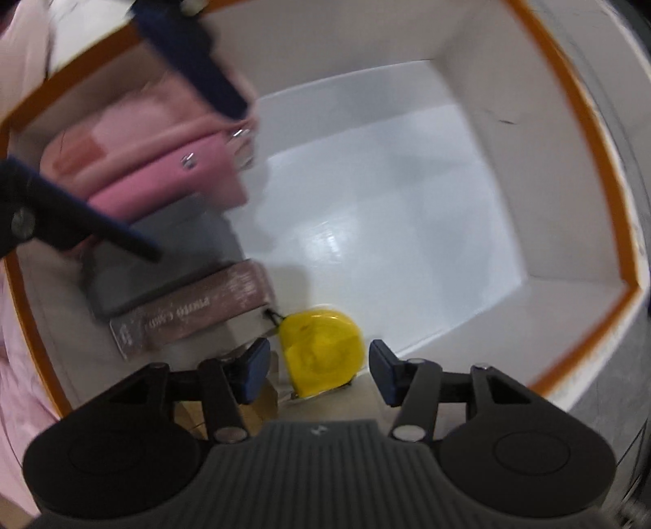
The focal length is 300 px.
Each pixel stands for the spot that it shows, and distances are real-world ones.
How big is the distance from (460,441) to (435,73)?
10.17 inches

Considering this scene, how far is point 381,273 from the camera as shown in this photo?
8.20 inches

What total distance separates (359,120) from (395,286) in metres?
0.123

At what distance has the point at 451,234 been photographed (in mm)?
213

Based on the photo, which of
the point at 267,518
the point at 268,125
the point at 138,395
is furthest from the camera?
the point at 268,125

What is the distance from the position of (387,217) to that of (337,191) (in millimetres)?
39

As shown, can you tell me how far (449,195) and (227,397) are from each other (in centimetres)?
20.5

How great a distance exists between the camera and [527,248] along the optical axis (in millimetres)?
212

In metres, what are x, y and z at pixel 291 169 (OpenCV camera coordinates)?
(-0.026, -0.075, 0.195)

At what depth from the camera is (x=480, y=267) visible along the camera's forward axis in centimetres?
21.8

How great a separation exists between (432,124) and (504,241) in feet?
0.362

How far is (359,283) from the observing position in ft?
0.678

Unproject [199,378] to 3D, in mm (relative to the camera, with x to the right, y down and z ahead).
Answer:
(-39, 30, 81)

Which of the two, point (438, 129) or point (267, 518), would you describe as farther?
point (438, 129)

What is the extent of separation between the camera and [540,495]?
3.3 centimetres

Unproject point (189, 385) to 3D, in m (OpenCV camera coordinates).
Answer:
(-0.042, 0.032, 0.080)

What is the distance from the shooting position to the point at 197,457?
0.153 ft

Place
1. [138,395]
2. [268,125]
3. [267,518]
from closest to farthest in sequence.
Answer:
1. [267,518]
2. [138,395]
3. [268,125]

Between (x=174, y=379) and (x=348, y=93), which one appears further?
(x=348, y=93)

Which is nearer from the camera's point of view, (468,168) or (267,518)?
(267,518)

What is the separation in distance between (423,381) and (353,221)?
5.47 inches

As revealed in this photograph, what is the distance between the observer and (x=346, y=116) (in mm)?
196

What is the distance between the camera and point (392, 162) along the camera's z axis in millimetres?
203
